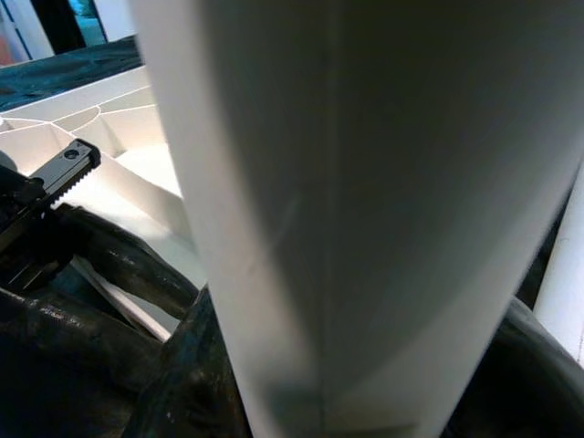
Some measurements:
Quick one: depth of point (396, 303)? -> ~5 centimetres
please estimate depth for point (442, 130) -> ~4 centimetres
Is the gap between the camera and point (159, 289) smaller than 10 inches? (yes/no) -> yes
